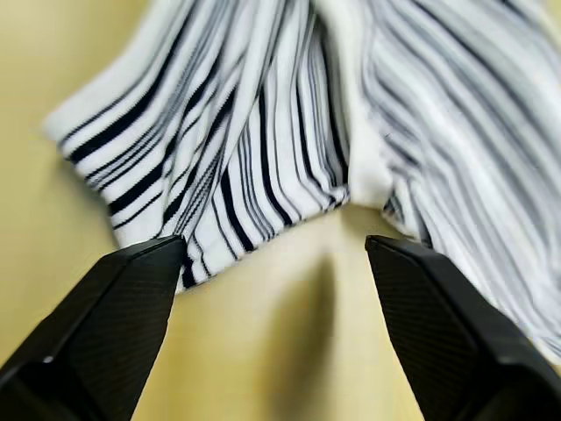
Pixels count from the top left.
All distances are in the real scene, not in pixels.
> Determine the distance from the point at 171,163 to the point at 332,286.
0.086 meters.
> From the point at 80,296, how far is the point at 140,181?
0.051 meters.
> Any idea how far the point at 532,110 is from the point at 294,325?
0.166 meters.
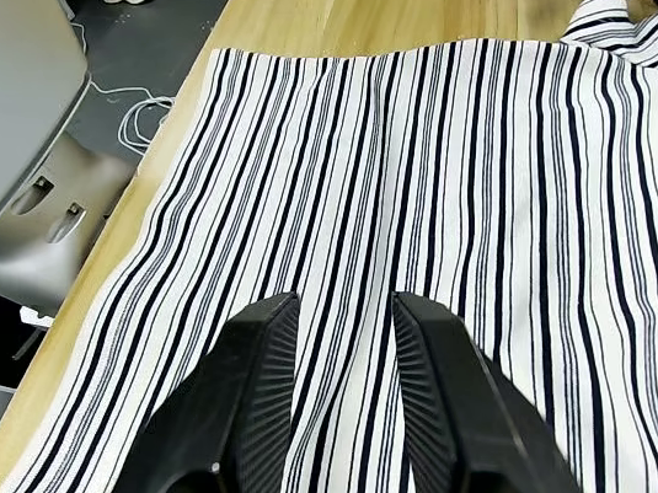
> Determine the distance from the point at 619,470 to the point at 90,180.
0.298 meters.
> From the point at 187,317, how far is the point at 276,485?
0.135 meters.
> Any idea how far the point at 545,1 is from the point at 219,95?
0.241 meters.
